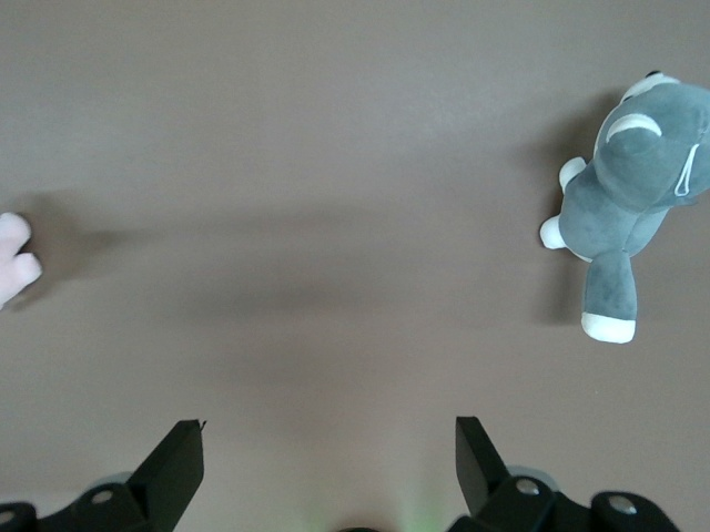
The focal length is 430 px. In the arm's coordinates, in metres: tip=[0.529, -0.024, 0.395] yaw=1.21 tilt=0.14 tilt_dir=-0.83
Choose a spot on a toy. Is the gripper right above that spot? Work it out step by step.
Toy: pixel (647, 169)
Going straight down, the gripper lands at: (366, 238)
Error right in the picture ≈ 0.257 m
Error up in the picture ≈ 0.087 m
Picture right, in the arm's axes = (cos(yaw), sin(yaw)) = (cos(1.21), sin(1.21)) = (0.353, 0.936)
Picture up, in the arm's axes = (-sin(yaw), cos(yaw)) = (-0.936, 0.353)
Move = error right × picture right + error up × picture up = 0.257 × (0.353, 0.936) + 0.087 × (-0.936, 0.353) = (0.009, 0.271) m
Goal = tip + move = (0.529, -0.024) + (0.009, 0.271) = (0.538, 0.247) m
Length of the move = √(0.009² + 0.271²) = 0.271 m
Lined up (within 0.02 m)? 0.271 ≥ 0.02, so no
